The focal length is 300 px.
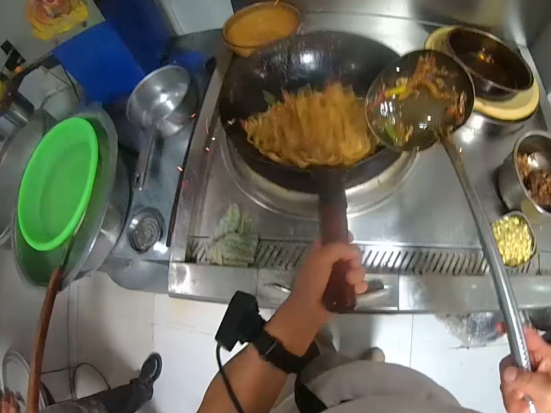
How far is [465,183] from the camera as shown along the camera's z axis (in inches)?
10.78

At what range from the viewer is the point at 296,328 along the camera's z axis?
12.53 inches

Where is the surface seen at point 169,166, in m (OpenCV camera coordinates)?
(-0.239, -0.093, 0.648)

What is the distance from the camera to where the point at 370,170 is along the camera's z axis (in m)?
0.539

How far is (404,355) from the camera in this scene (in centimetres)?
106.2

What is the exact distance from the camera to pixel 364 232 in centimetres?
54.2

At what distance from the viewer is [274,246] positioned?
57.6 cm

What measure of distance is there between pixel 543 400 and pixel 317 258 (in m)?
0.288

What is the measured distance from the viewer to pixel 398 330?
1.104 m

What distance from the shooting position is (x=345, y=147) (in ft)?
1.543

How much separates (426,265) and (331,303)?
0.292m

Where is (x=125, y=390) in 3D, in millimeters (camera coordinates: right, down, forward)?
(-759, 803, 1098)

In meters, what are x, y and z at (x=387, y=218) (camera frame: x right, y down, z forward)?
(0.209, 0.021, 0.542)

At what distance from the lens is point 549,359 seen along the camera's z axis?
17.1cm
